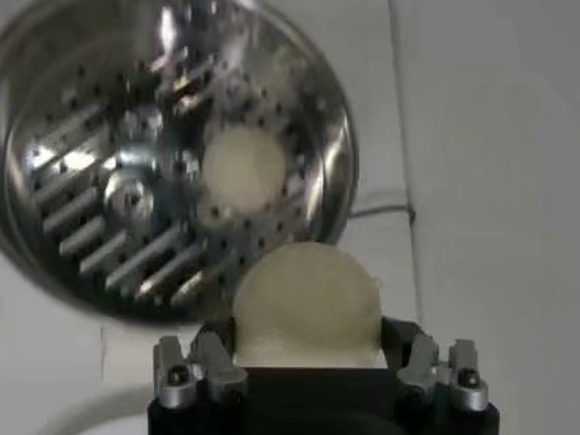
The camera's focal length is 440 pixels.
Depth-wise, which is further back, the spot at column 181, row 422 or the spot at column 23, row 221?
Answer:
The spot at column 23, row 221 is deeper.
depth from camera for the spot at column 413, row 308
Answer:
I'd estimate 603 millimetres.
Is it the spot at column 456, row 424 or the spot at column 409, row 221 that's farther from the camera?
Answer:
The spot at column 409, row 221 is further.
